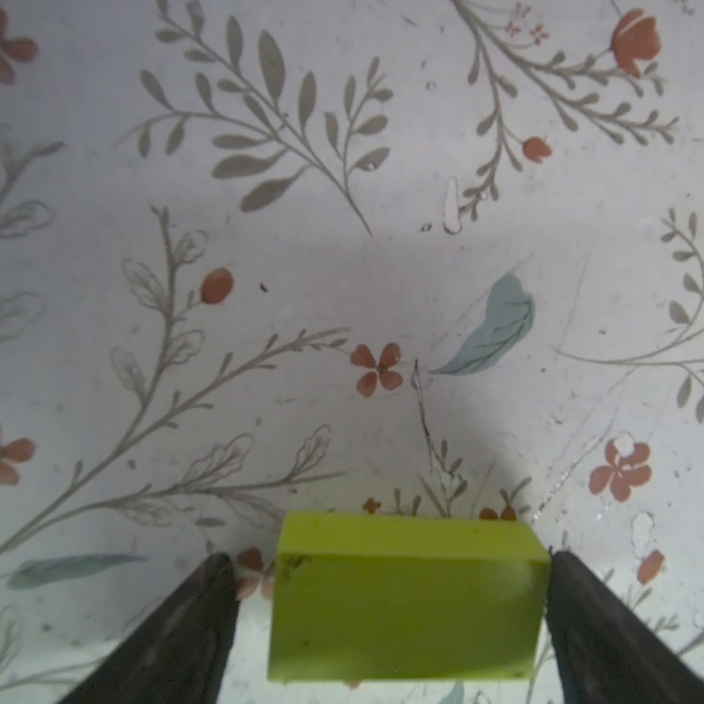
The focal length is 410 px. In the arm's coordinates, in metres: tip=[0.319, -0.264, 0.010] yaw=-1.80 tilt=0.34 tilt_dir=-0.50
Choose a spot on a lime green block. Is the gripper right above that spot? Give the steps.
Lime green block: pixel (402, 615)
Spot straight below the gripper: (394, 580)
Offset right in the image ≈ 0.002 m
Offset up in the image ≈ -0.003 m
Image right, in the arm's axes = (cos(yaw), sin(yaw)) = (cos(-1.80), sin(-1.80)) = (-0.227, -0.974)
Image up, in the arm's axes = (-sin(yaw), cos(yaw)) = (0.974, -0.227)
Move = offset right × image right + offset up × image up = 0.002 × (-0.227, -0.974) + (-0.003) × (0.974, -0.227) = (-0.003, -0.001) m
New position = tip + move = (0.319, -0.264) + (-0.003, -0.001) = (0.316, -0.265) m
Distance to move = √((-0.003)² + (-0.001)²) = 0.003 m
Lined up (within 0.02 m)? 0.003 < 0.02, so yes
